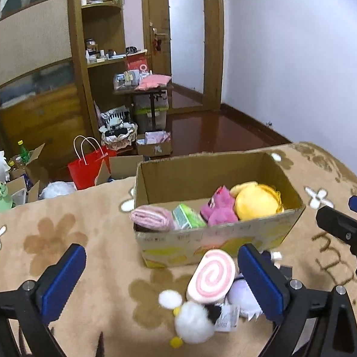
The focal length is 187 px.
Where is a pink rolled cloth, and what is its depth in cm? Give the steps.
Pixel: (151, 218)
Endpoints: (130, 214), (174, 222)
Span in the image = sqrt((174 - 130)^2 + (222 - 214)^2) = 45 px
Actual span ≈ 4.9 cm
Depth = focal length * actual span / span in the image = 187 * 4.9 / 45 = 20.4 cm
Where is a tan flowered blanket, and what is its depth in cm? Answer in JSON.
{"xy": [92, 224], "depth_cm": 35.0}
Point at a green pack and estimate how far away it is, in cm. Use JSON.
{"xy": [189, 218], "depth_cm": 28.2}
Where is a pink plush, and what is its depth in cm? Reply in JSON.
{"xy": [217, 207], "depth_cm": 31.8}
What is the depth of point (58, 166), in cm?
130.2
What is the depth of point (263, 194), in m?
0.28
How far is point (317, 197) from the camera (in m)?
0.35
